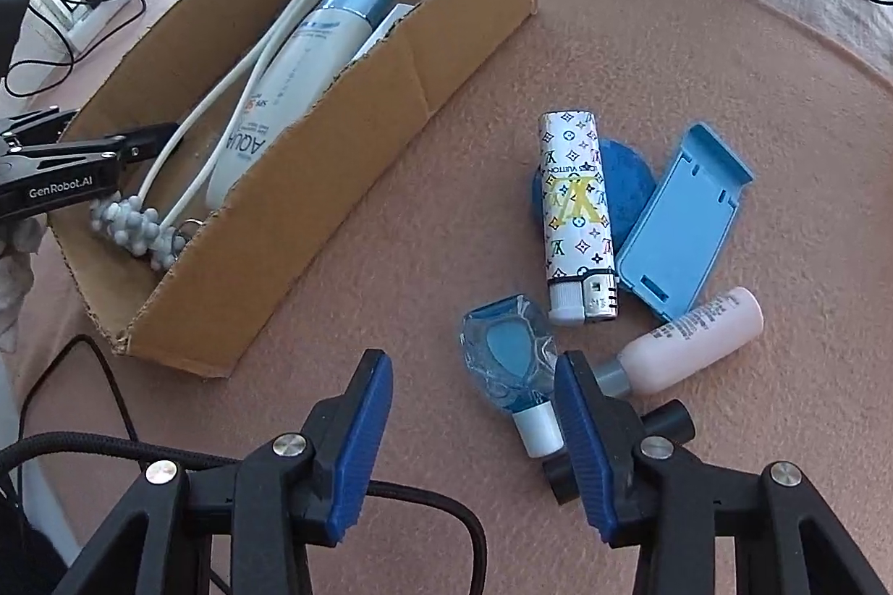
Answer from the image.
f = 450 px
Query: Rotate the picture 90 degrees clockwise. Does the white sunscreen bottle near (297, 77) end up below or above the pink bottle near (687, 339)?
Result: above
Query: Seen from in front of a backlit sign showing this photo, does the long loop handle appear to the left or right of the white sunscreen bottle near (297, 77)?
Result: left
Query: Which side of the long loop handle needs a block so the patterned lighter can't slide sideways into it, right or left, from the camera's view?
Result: right
